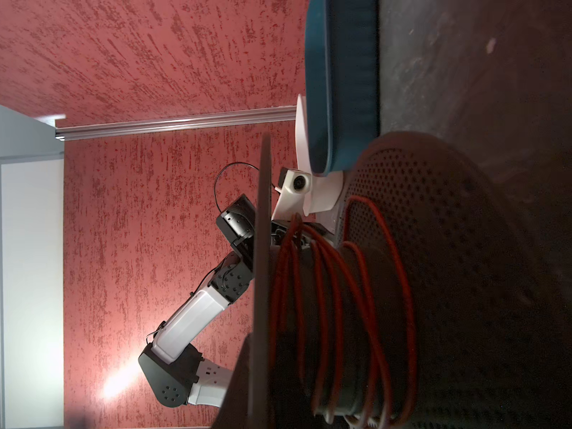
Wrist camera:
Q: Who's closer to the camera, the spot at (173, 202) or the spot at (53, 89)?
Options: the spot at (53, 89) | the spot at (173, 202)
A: the spot at (53, 89)
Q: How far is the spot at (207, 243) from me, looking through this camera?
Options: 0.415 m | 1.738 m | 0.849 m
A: 0.849 m
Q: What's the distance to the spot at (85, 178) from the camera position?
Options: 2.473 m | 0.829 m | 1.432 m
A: 0.829 m
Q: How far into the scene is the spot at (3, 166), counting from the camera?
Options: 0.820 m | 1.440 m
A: 0.820 m
